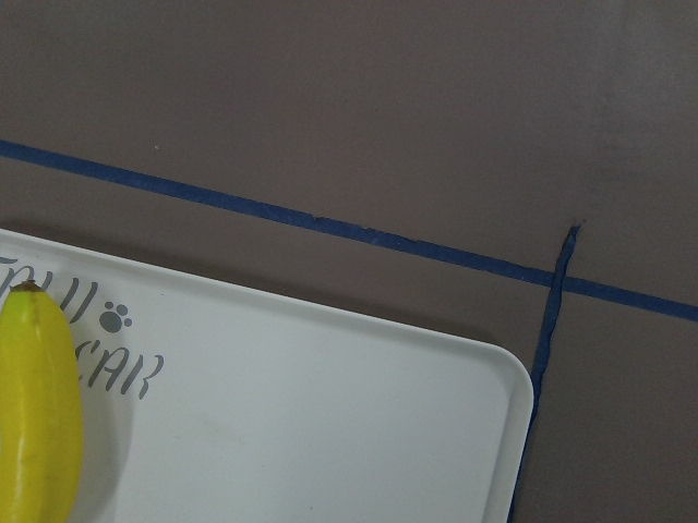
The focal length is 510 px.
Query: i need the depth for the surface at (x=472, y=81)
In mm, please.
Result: 336
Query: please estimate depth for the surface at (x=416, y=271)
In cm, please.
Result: 33.1
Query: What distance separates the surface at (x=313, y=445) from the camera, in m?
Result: 0.323
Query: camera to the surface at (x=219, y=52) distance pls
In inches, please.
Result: 12.9
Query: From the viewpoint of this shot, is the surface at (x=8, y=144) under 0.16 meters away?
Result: No.
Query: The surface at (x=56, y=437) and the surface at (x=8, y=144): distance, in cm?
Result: 18.5
